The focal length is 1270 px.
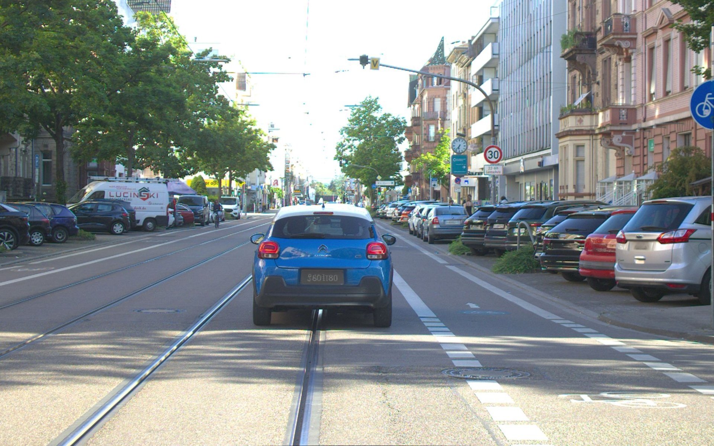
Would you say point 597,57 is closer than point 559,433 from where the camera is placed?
No

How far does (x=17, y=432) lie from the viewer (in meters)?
8.47

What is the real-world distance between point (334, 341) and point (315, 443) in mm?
5934

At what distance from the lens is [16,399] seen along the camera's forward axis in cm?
984

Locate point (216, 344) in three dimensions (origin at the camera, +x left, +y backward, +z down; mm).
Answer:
(1473, -13609, 1334)

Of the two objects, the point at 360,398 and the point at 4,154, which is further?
the point at 4,154

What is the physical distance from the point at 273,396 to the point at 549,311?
956 centimetres

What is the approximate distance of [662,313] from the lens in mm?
17276

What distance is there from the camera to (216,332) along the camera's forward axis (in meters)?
15.1

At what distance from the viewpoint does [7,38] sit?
34.4m

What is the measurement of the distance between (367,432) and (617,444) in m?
1.64

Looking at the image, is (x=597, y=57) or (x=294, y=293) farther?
(x=597, y=57)

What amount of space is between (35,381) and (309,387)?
238cm

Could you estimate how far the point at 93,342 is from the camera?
13691 mm

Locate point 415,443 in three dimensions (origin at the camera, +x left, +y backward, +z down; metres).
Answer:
(-0.39, -8.16, 1.43)

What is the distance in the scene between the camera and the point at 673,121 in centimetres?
4803

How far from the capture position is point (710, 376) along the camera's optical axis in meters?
11.6

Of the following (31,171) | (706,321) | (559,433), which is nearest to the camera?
(559,433)

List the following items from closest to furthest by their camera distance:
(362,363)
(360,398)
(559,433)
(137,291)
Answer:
1. (559,433)
2. (360,398)
3. (362,363)
4. (137,291)

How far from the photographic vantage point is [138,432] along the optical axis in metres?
8.52

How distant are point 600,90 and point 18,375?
55.1 metres

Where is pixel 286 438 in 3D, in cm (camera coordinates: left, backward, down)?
(44, -831, 143)

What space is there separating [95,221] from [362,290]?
43956mm
